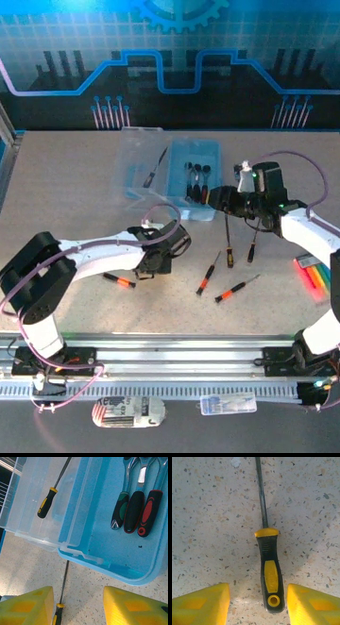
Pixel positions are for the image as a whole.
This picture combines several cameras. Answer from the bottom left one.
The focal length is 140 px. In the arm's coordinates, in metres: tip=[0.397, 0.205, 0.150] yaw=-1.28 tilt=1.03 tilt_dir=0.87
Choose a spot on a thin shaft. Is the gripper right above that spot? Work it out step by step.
Thin shaft: at (64, 579)
Where the gripper would land: (144, 592)
Offset right in the image ~ -0.164 m
Offset up in the image ~ 0.026 m
Image right, in the arm's axes = (cos(yaw), sin(yaw)) = (cos(-1.28), sin(-1.28)) = (0.287, -0.958)
Image up, in the arm's axes = (-sin(yaw), cos(yaw)) = (0.958, 0.287)
Move = offset right * image right + offset up * image up = -0.164 * (0.287, -0.958) + 0.026 * (0.958, 0.287) = (-0.022, 0.165) m
New position = tip + move = (0.397, 0.205) + (-0.022, 0.165) = (0.375, 0.370) m
Distance to move = sqrt((-0.022)**2 + 0.165**2) = 0.166 m
Lined up (within 0.02 m)? 0.166 >= 0.02, so no
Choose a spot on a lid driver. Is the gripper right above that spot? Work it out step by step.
Lid driver: at (47, 506)
Where the gripper would land: (144, 592)
Offset right in the image ~ -0.121 m
Offset up in the image ~ 0.152 m
Image right, in the arm's axes = (cos(yaw), sin(yaw)) = (cos(-1.28), sin(-1.28)) = (0.287, -0.958)
Image up, in the arm's axes = (-sin(yaw), cos(yaw)) = (0.958, 0.287)
Move = offset right * image right + offset up * image up = -0.121 * (0.287, -0.958) + 0.152 * (0.958, 0.287) = (0.111, 0.160) m
New position = tip + move = (0.397, 0.205) + (0.111, 0.160) = (0.508, 0.365) m
Distance to move = sqrt(0.111**2 + 0.160**2) = 0.195 m
Lined up (within 0.02 m)? 0.195 >= 0.02, so no
